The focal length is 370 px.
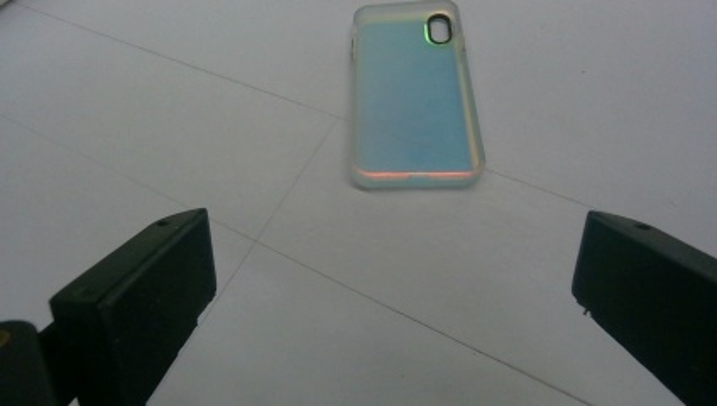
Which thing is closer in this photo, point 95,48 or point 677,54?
point 677,54

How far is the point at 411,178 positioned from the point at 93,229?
0.605ft

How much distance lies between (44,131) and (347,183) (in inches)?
8.36

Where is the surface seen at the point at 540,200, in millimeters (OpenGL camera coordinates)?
(98, 1, -196)

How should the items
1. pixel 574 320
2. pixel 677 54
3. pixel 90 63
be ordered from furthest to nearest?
pixel 90 63 → pixel 677 54 → pixel 574 320

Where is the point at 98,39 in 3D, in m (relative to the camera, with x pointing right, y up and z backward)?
(-0.204, 0.128, -0.287)

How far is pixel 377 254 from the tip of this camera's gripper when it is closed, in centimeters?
8.0

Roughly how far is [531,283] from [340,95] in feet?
0.521

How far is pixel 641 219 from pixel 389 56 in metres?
0.178

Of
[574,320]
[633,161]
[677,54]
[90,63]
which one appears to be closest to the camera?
[574,320]

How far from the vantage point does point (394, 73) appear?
24.7 centimetres

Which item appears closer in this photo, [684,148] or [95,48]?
[684,148]

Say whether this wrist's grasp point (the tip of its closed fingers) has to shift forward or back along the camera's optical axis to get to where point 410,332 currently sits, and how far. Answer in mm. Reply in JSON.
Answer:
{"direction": "forward", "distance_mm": 59}

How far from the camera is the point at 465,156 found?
21.2cm

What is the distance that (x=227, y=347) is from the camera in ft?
0.573

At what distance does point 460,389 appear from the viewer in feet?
0.522

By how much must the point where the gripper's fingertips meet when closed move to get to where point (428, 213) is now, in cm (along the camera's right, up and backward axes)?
(2.9, 0.0, -8.6)

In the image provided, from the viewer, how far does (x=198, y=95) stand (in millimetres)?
251

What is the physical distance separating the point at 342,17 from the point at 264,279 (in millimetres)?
204

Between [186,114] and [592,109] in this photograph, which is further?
[186,114]

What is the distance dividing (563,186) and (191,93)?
24.2cm

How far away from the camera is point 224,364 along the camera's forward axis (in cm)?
17.1

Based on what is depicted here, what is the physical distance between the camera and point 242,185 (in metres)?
0.215

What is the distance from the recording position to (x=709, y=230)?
0.181 m

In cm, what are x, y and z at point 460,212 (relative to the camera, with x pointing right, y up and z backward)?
(5.5, -0.5, -19.7)

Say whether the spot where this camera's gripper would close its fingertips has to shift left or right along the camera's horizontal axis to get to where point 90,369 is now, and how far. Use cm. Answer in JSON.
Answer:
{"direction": "left", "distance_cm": 5.1}

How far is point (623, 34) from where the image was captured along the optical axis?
0.811 ft
